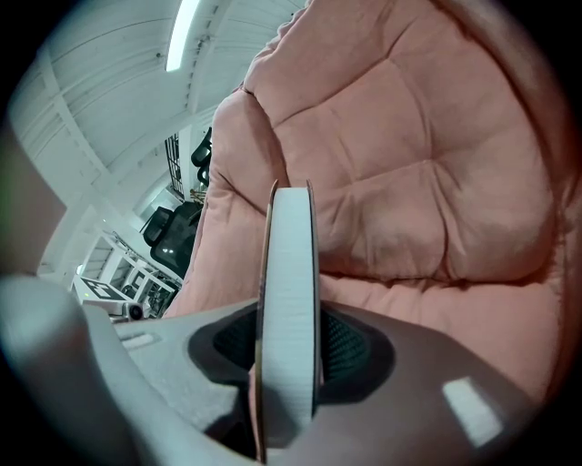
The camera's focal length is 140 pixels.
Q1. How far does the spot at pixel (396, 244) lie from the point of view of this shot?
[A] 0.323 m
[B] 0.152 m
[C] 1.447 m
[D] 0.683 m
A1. B

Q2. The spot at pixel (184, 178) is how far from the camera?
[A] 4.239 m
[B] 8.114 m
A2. A

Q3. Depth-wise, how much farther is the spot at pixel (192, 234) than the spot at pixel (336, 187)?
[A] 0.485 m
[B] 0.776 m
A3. B

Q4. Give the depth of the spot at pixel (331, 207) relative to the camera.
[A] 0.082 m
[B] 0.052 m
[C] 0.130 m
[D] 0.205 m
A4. D

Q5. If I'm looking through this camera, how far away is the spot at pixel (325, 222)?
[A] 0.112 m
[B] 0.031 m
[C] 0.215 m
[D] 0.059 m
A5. C

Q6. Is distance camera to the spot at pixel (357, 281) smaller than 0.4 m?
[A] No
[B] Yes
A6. B

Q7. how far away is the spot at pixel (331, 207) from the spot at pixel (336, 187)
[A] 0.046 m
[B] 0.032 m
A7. B

